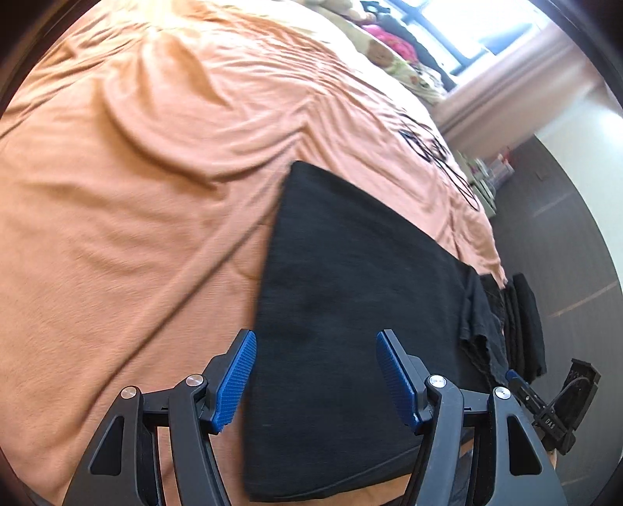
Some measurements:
How much farther off is pixel (425, 311) than pixel (282, 472), in metres?
Answer:
0.140
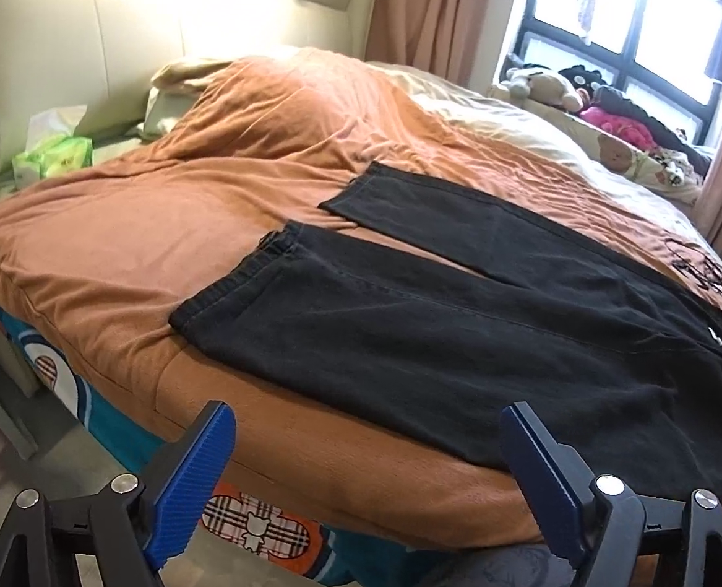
How much farther off is pixel (204, 159) than pixel (648, 420), in metres?
Answer:
0.259
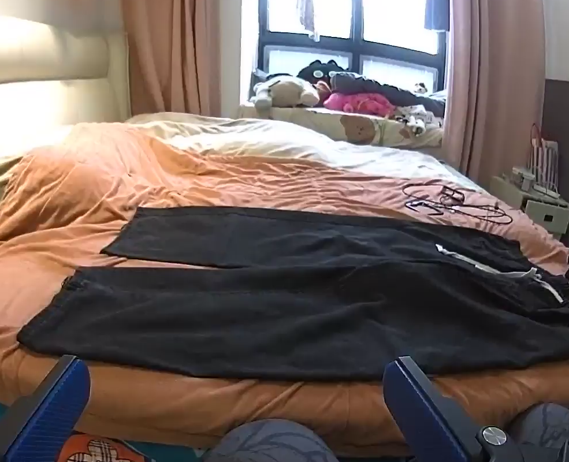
How much farther off is pixel (81, 109) than pixel (182, 414), in metres?
Answer:
1.030
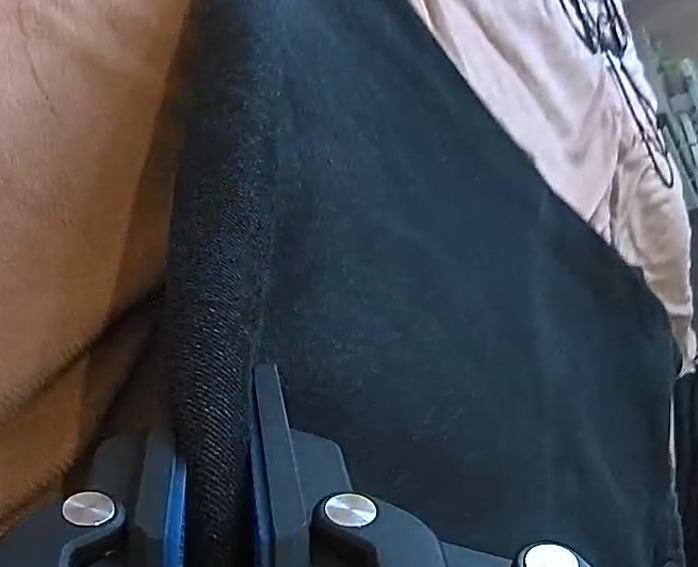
How much farther off is pixel (143, 152) than pixel (81, 306), in metres?
Answer:
0.027
